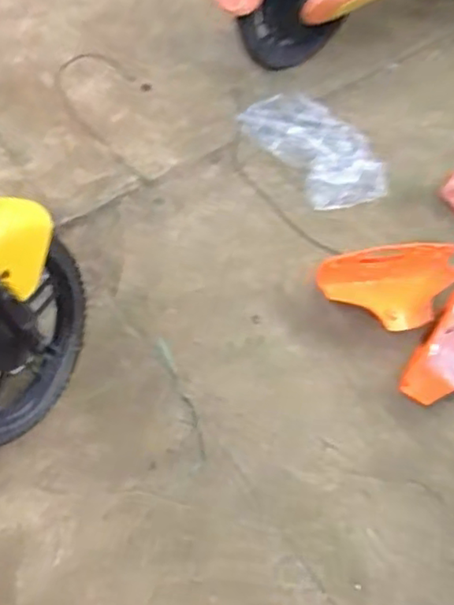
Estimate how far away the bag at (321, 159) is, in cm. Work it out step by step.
Opposite edges: (270, 97), (366, 202)
Physical size ≈ 35.9 cm
Size in the image = sqrt((366 - 270)^2 + (202 - 97)^2) = 142 px
Focal length ≈ 630 px
Distance from the camera = focal length * physical size / size in the image = 630 * 35.9 / 142 = 159.3 cm
